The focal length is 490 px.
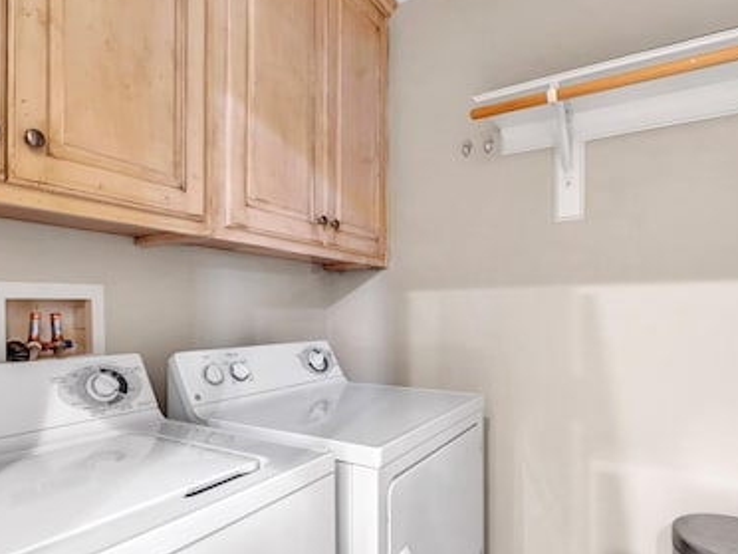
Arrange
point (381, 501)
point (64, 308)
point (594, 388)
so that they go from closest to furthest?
point (381, 501), point (64, 308), point (594, 388)

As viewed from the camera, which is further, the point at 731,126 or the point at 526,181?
the point at 526,181

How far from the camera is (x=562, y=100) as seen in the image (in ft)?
5.06

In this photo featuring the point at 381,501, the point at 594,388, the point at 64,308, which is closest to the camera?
the point at 381,501

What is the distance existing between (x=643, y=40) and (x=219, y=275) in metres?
1.61

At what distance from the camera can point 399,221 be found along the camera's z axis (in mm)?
2083

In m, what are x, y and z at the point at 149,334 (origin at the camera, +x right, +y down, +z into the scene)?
(-0.69, 0.19, 1.51)

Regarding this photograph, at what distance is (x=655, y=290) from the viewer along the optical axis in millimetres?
1585

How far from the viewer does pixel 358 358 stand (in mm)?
2150

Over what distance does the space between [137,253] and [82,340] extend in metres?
0.31

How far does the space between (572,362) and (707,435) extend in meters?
0.43

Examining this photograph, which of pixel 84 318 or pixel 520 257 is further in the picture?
pixel 520 257

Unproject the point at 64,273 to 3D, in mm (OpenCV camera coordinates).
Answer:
(-833, -6, 1313)

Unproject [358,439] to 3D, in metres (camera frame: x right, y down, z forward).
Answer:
(-0.03, 0.37, 1.06)

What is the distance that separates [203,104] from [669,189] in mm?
1408

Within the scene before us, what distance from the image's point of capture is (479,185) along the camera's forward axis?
191 centimetres

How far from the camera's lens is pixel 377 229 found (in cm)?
203

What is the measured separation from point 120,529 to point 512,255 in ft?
5.05

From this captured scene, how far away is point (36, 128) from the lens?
0.94 m

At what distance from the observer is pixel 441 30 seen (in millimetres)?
2035

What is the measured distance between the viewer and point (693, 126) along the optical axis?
1.56 metres

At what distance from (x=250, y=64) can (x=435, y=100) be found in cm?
87
